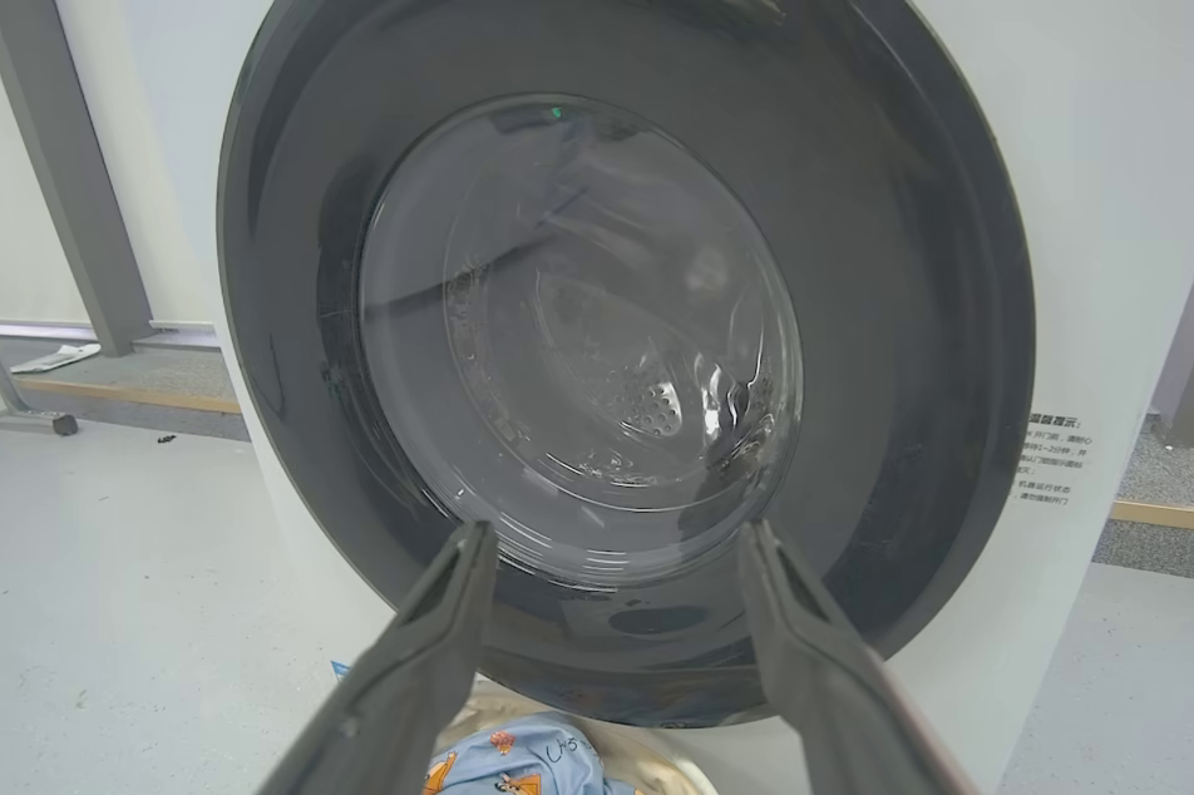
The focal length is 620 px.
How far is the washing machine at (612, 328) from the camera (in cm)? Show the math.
Physical size ≈ 49.6 cm
Opposite edges: (218, 189), (1108, 504)
Apparent size = √((1108 − 218)² + (504 − 189)²) = 944 px
Depth = focal length × physical size ÷ apparent size = 620 × 49.6 ÷ 944 = 32.6 cm
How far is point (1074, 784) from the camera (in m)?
0.567
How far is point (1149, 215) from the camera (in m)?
0.228
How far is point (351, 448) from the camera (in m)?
0.428
